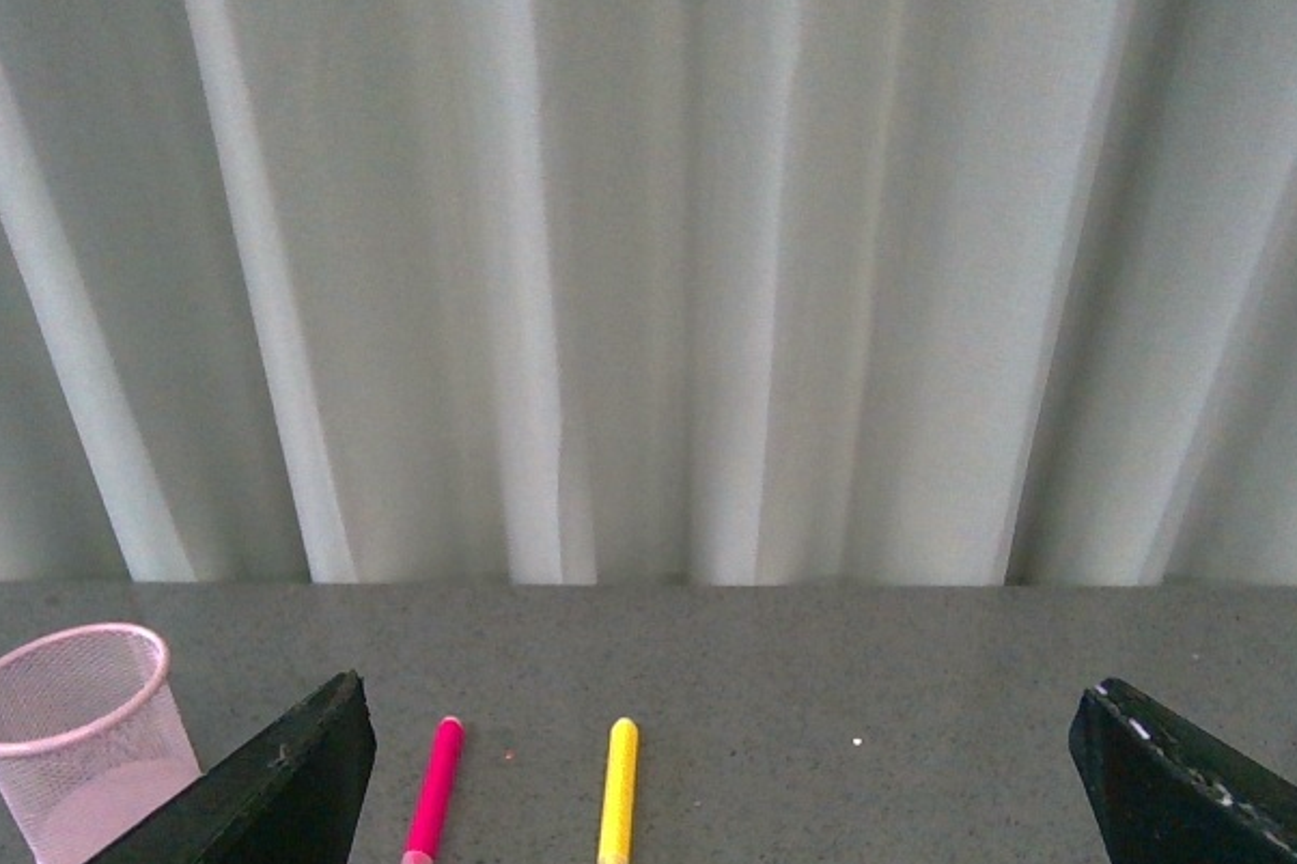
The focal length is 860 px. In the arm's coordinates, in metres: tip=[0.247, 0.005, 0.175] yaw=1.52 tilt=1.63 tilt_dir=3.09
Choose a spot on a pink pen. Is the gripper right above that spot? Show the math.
Pink pen: at (419, 849)
Spot straight below the gripper: below the image
Gap right in the image: about -0.124 m
Gap up in the image: about 0.223 m
Image right, in the arm's axes = (cos(yaw), sin(yaw)) = (cos(1.52), sin(1.52)) = (0.051, 0.999)
Image up, in the arm's axes = (-sin(yaw), cos(yaw)) = (-0.999, 0.051)
Move = gap right * image right + gap up * image up = -0.124 * (0.051, 0.999) + 0.223 * (-0.999, 0.051) = (-0.229, -0.113) m
New position = tip + move = (0.247, 0.005) + (-0.229, -0.113) = (0.018, -0.108) m
Distance to move = sqrt((-0.229)^2 + (-0.113)^2) = 0.255 m
Lined up (within 0.02 m)? 0.255 >= 0.02, so no
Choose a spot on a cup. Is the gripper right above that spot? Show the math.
Cup: at (128, 757)
Spot straight below the gripper: below the image
Gap right in the image: about -0.247 m
Gap up in the image: about 0.217 m
Image right, in the arm's axes = (cos(yaw), sin(yaw)) = (cos(1.52), sin(1.52)) = (0.051, 0.999)
Image up, in the arm's axes = (-sin(yaw), cos(yaw)) = (-0.999, 0.051)
Move = gap right * image right + gap up * image up = -0.247 * (0.051, 0.999) + 0.217 * (-0.999, 0.051) = (-0.229, -0.236) m
New position = tip + move = (0.247, 0.005) + (-0.229, -0.236) = (0.018, -0.231) m
Distance to move = sqrt((-0.229)^2 + (-0.236)^2) = 0.329 m
Lined up (within 0.02 m)? 0.329 >= 0.02, so no
